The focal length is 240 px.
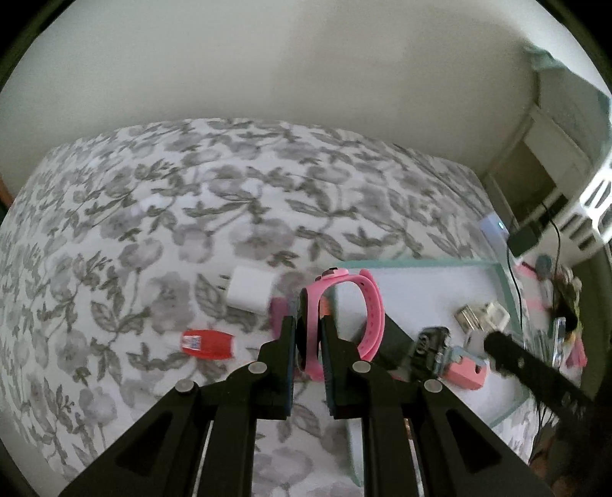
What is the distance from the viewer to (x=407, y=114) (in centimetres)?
40.4

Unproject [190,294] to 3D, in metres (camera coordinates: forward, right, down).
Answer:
(0.226, -0.121, 0.034)

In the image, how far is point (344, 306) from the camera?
0.242 meters

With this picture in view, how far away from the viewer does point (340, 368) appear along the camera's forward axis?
3.05 inches

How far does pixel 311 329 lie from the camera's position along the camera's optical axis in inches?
4.26

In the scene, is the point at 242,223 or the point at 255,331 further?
the point at 242,223

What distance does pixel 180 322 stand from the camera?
210 mm

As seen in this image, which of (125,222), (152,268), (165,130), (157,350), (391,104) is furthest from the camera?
(391,104)

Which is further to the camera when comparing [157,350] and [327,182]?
[327,182]

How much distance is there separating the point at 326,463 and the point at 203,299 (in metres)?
0.208

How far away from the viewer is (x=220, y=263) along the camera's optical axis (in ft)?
0.813

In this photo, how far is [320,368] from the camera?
4.21 inches

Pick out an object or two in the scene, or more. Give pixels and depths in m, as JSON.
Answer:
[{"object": "tray", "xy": [420, 261], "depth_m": 0.254}, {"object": "flowery bed cover", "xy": [153, 192], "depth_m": 0.282}, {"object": "white plug", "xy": [249, 288], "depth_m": 0.214}]

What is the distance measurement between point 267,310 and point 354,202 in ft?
0.617

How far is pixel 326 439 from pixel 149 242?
0.296 meters

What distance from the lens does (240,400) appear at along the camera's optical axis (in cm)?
6.0

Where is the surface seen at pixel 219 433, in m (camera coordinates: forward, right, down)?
(0.047, -0.022, 0.045)

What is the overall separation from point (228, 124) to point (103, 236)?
0.993ft
